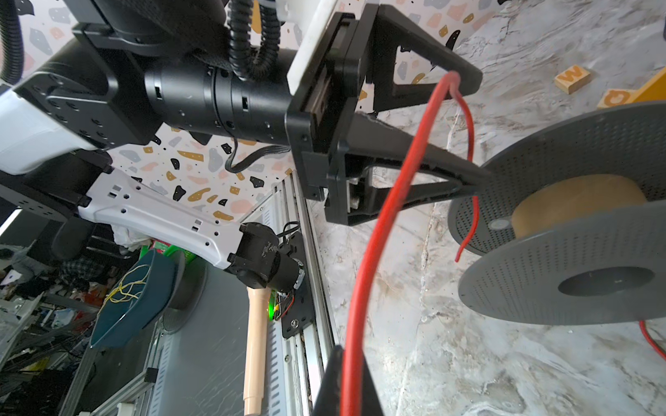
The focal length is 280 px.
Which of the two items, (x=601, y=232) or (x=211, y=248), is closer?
(x=601, y=232)

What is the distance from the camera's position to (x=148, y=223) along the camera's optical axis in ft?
1.307

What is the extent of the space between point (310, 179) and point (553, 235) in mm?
138

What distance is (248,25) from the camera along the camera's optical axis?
12.8 centimetres

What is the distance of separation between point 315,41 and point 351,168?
5.5cm

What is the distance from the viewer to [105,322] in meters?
0.754

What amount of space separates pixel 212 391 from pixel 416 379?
0.416 metres

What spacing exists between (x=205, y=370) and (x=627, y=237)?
690mm

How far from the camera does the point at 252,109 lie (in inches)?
6.49

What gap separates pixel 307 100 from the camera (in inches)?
5.43

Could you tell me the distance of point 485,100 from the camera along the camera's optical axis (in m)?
0.466

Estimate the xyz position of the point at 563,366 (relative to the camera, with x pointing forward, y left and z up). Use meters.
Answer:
(0.259, -0.220, -0.141)

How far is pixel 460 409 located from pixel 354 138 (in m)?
0.315

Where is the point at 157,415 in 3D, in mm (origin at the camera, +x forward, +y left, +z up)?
(631, 374, -416)

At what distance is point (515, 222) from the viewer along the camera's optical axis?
23.3 cm

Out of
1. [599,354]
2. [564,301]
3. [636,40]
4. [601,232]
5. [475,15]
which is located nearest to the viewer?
[601,232]

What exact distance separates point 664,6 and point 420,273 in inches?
18.64

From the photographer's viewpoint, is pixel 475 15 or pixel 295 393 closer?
pixel 295 393

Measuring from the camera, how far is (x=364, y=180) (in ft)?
0.480

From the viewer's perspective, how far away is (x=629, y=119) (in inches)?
6.05

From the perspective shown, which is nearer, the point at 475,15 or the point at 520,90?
the point at 520,90

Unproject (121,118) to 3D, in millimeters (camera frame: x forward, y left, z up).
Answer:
(179, 131, 52)

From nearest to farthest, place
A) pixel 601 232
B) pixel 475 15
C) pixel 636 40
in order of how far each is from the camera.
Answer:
pixel 601 232 < pixel 636 40 < pixel 475 15
